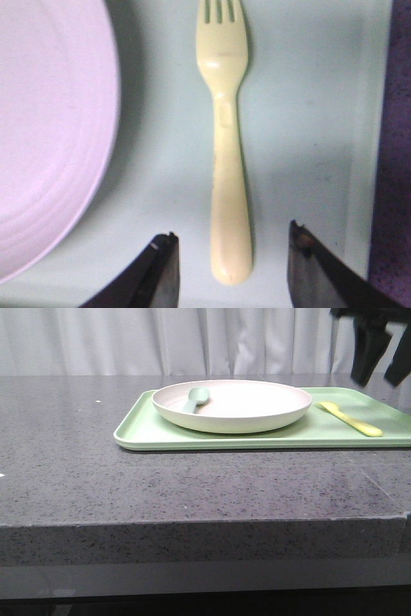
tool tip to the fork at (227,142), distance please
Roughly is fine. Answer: About 3 inches
